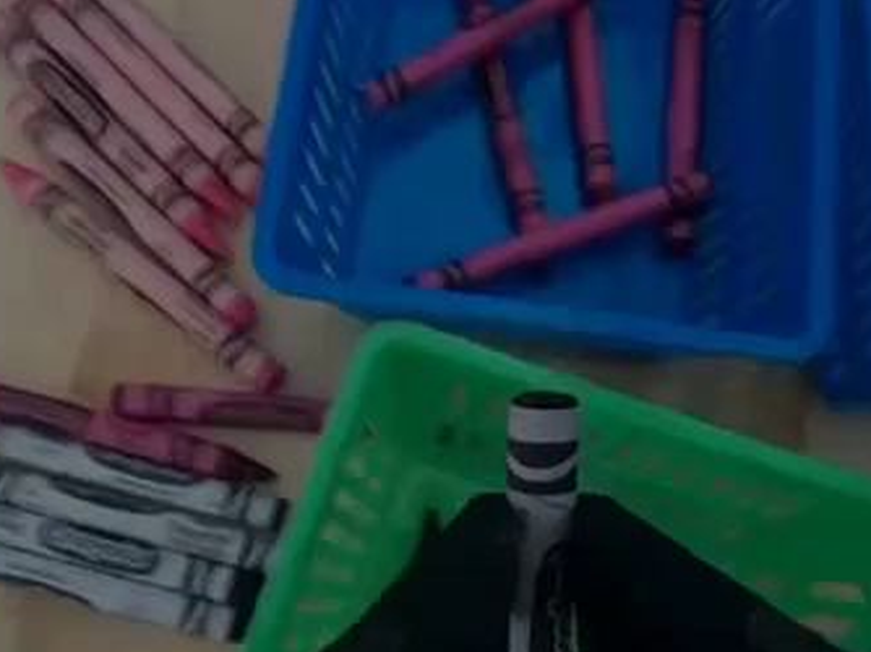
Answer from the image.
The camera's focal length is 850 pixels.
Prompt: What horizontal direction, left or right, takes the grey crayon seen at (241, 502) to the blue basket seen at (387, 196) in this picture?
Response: right

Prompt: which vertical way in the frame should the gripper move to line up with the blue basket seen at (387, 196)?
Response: up

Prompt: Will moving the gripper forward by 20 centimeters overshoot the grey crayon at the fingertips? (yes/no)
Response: yes

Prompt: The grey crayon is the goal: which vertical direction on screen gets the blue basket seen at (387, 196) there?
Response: down

